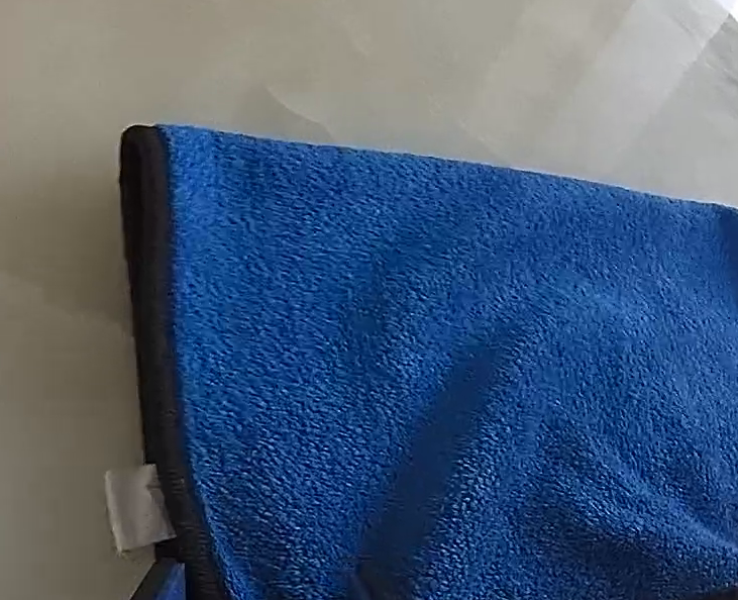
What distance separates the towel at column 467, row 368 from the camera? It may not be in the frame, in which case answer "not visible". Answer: 21.0 centimeters.
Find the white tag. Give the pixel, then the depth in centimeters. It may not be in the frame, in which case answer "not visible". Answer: column 133, row 510, 16.2 centimeters
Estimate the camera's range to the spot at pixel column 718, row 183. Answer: 38.3 centimeters.
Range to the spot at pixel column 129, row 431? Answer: 17.6 centimeters.
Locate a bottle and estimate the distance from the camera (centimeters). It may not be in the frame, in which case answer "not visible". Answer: not visible
